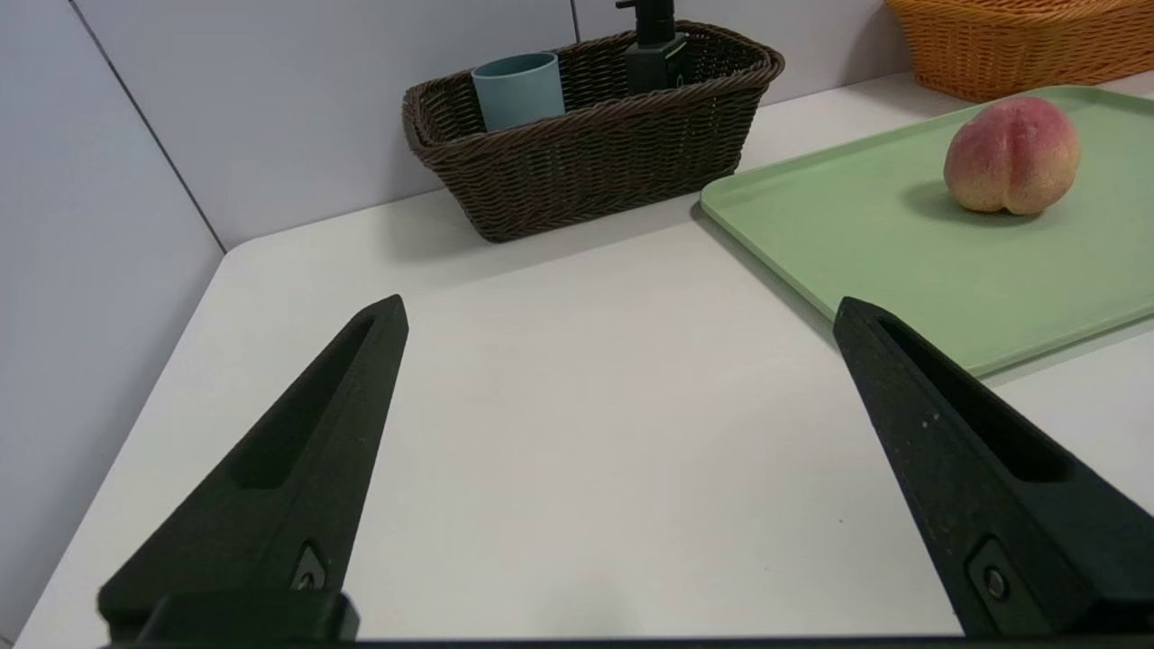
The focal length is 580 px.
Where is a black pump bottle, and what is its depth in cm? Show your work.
Pixel: (654, 62)
Opposite edges: (630, 47), (686, 38)
Apparent size = √((686 − 630)² + (47 − 38)²) = 57 px
Physical size ≈ 4.8 cm
Distance from the camera = focal length × physical size ÷ apparent size = 580 × 4.8 ÷ 57 = 48.8 cm
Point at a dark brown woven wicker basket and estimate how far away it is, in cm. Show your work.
Pixel: (595, 153)
Opposite edges: (430, 170), (768, 86)
Apparent size = √((768 − 430)² + (170 − 86)²) = 348 px
Physical size ≈ 26.0 cm
Distance from the camera = focal length × physical size ÷ apparent size = 580 × 26.0 ÷ 348 = 43.3 cm
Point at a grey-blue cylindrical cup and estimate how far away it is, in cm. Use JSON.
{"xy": [519, 93], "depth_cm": 45.1}
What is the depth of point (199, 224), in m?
0.562
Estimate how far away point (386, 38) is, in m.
0.532
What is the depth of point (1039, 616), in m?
0.068
